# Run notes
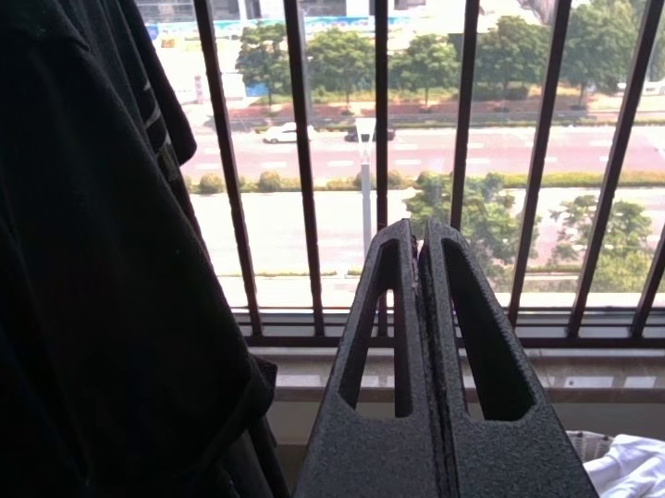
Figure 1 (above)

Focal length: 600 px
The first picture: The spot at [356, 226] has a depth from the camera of 118.2 cm.
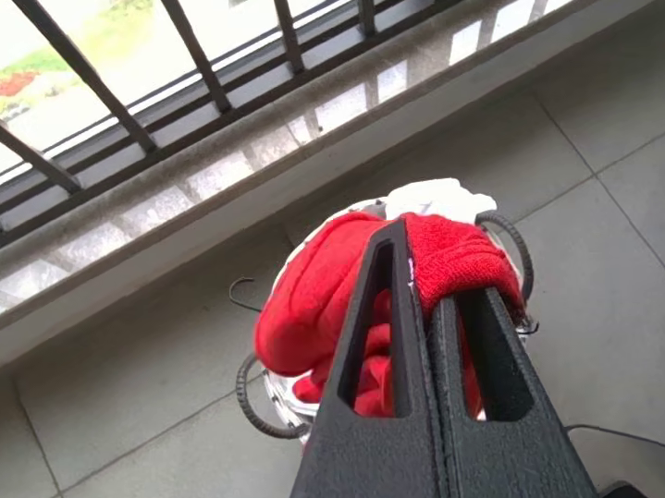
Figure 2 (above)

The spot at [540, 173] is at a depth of 122.6 cm.
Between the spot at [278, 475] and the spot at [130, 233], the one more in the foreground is the spot at [130, 233].
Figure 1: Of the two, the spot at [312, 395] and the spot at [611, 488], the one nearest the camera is the spot at [611, 488].
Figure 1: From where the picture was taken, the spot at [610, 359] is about 121.1 cm away.
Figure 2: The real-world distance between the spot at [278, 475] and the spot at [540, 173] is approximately 79.0 cm.
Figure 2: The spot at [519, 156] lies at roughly 123.4 cm from the camera.
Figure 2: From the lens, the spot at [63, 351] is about 119.3 cm away.
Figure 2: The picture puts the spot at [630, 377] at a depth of 112.9 cm.
